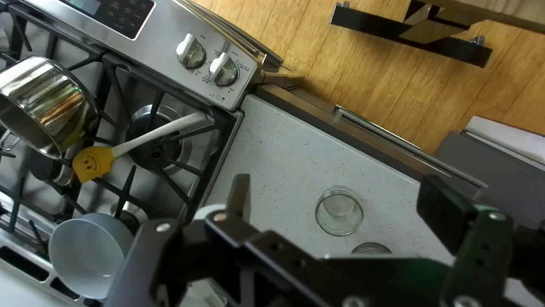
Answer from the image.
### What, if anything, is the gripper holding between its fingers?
The gripper does not appear to be holding anything.

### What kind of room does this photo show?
A kitchen

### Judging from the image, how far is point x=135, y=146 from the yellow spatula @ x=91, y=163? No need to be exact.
Straight line: 0.11 meters.

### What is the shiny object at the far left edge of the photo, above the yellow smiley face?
It is a shiny metal pot.

